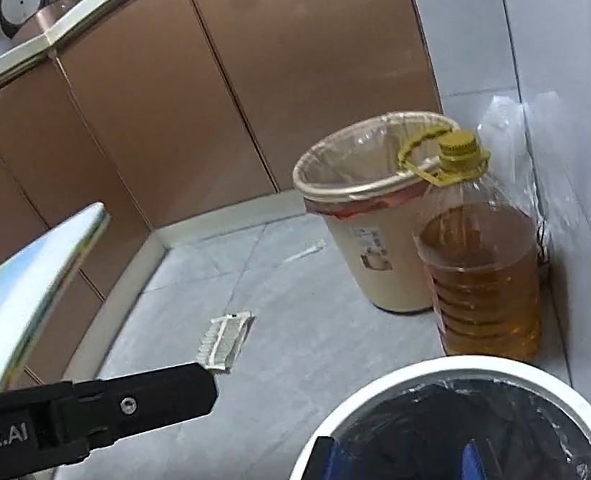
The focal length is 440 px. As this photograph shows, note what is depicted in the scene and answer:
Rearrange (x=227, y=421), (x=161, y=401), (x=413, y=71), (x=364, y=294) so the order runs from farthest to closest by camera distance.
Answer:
(x=413, y=71)
(x=364, y=294)
(x=227, y=421)
(x=161, y=401)

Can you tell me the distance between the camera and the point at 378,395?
33.3cm

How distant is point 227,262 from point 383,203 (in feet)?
2.142

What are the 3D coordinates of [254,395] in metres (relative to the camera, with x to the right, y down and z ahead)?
(-0.079, 0.271, 0.753)

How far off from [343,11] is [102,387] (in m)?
0.905

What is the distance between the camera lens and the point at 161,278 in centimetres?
127.1

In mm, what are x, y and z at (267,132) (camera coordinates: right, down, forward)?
(-76, -264, 1063)

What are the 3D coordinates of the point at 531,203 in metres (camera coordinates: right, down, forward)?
(0.338, -0.066, 0.582)

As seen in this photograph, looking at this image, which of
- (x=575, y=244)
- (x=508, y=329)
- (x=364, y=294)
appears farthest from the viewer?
(x=364, y=294)

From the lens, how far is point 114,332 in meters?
1.142

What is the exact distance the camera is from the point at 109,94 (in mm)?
1087

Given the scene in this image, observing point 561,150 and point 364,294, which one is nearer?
point 561,150

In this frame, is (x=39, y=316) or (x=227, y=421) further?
(x=227, y=421)

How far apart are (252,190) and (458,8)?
2.320ft

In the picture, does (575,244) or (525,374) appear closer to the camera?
(525,374)

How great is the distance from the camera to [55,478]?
2.659 ft

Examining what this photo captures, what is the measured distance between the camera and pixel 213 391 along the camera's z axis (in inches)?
5.83

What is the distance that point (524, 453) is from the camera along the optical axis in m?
0.309

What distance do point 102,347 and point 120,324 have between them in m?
0.094

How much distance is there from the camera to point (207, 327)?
3.200ft

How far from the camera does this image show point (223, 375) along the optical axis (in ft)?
2.720

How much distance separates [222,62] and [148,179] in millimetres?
421

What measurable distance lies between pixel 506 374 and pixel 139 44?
1.074 meters
